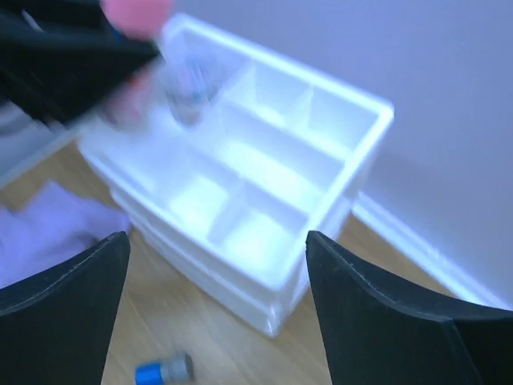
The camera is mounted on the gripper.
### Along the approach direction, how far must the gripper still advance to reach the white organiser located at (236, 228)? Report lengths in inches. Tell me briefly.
It's 3.6 in.

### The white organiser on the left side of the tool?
nope

